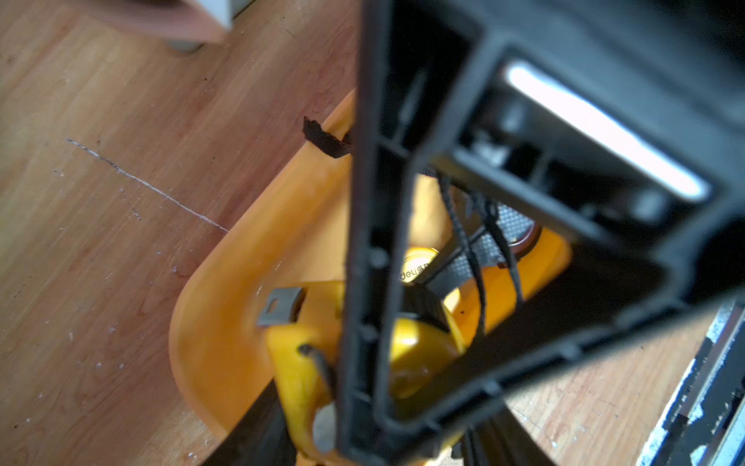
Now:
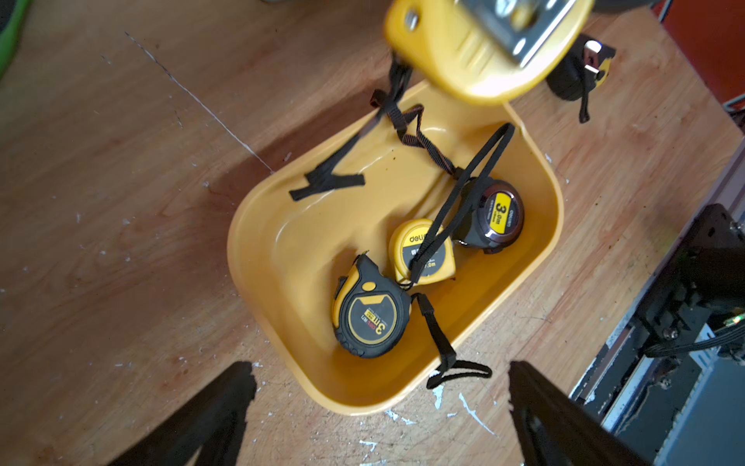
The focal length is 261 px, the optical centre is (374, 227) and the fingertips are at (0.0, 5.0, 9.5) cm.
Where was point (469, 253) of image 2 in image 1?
[483, 269]
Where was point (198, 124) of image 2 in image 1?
[153, 209]
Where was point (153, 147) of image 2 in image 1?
[118, 246]
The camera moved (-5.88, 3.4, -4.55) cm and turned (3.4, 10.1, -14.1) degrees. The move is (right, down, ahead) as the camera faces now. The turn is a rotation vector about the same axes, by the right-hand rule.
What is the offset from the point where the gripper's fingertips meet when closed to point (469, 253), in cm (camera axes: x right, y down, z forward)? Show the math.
Match in image 1: (483, 269)
Lens distortion: small
Corrected for the turn = (483, 269) rotated by (-3.4, -10.1, 14.1) degrees = (419, 301)
Shift in x = 419 - 469 = -50 px
Pixels from centre = 419 - 374 = 45 px
Depth = (focal length * move right - pixels from centre * move ahead) / shift = (261 * (-5.88) - 45 * (-4.55)) / (-50) = (-1534.68 - (-204.75)) / (-50) = -1329.93 / (-50) = 26.6 cm
Right of the camera = (x - centre x) * depth / focal length = (469 - 374) * 26.6 / 261 = 9.7 cm
Down from the camera = (y - centre y) * depth / focal length = (253 - 227) * 26.6 / 261 = 2.6 cm
From the fingertips = (right, down, depth) - fingertips = (9.7, 2.6, 26.6) - (0.0, 5.0, 9.5) = (9.7, -2.4, 17.1) cm
If I closed now, would that point be between the fingertips? no
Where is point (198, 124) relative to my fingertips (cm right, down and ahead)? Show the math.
Match in image 1: (153, 209)
Lens distortion: small
Corrected for the turn = (153, 209) rotated by (-3.4, -10.1, 14.1) degrees = (74, 153)
Shift in x = 74 - 198 = -124 px
Pixels from centre = 74 - 374 = -300 px
Depth = (focal length * move right - pixels from centre * move ahead) / shift = (261 * (-5.88) - (-300) * (-4.55)) / (-124) = (-1534.68 - 1365) / (-124) = -2899.68 / (-124) = 23.4 cm
Right of the camera ~ -15.8 cm
Down from the camera ~ -8.6 cm
From the fingertips = (right, down, depth) - fingertips = (-15.8, -8.6, 23.4) - (0.0, 5.0, 9.5) = (-15.8, -13.6, 13.9) cm
If I closed now, would that point be between the fingertips? no
